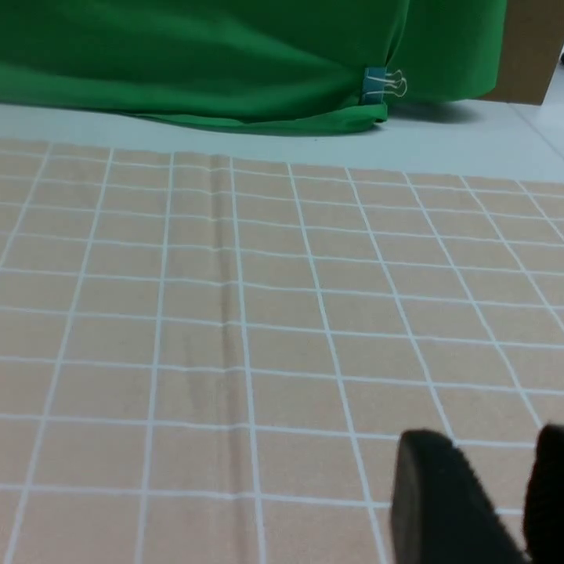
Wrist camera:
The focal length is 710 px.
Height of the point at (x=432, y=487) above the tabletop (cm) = 16.2
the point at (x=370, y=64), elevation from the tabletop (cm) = 5.1
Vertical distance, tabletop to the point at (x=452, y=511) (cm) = 16.4
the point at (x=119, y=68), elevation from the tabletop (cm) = 3.2
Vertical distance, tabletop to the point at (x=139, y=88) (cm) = 1.8
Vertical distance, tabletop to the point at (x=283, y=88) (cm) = 2.7
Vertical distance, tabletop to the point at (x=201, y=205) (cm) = 0.0
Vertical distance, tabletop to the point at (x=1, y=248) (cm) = 0.0
